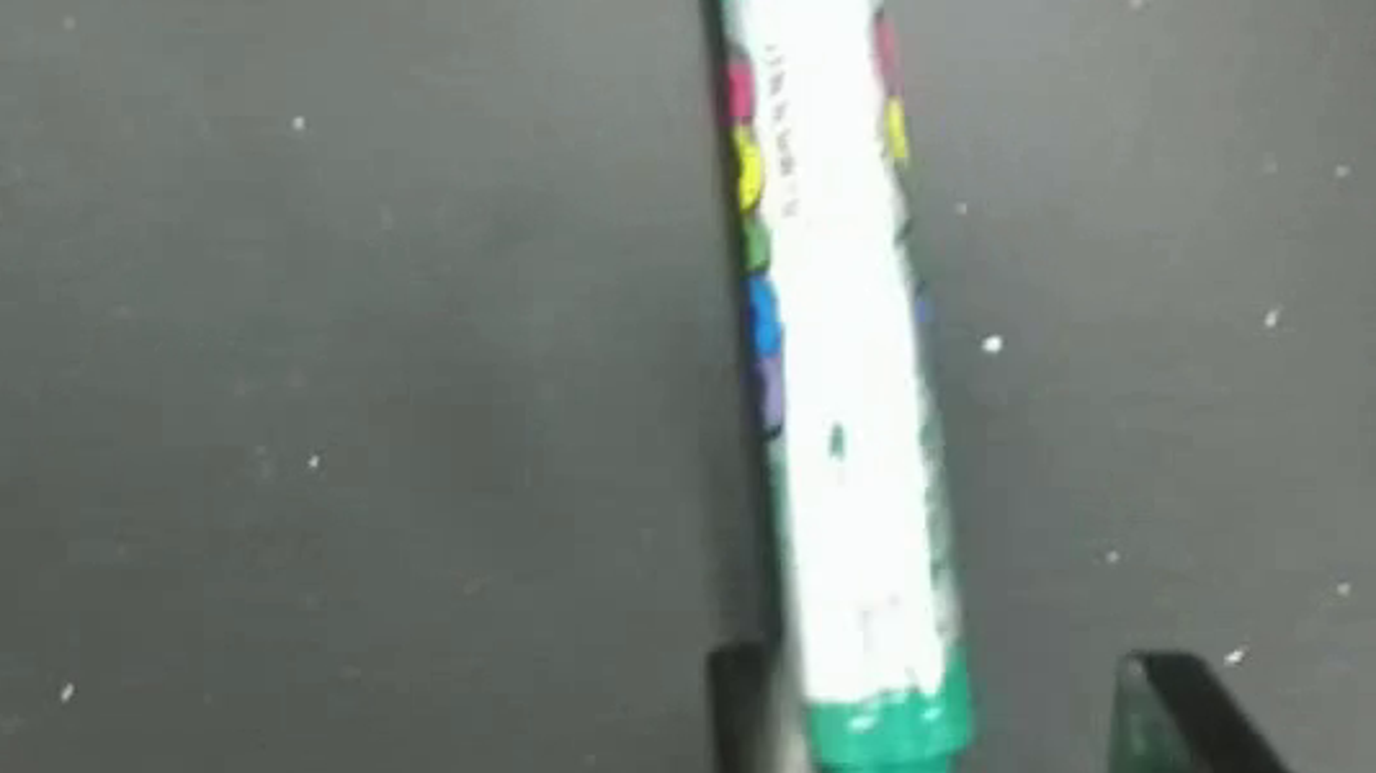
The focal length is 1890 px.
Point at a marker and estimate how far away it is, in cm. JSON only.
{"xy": [815, 140], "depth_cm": 19.8}
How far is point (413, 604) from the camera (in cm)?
22.3
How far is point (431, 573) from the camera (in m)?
0.223
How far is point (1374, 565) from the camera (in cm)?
21.7
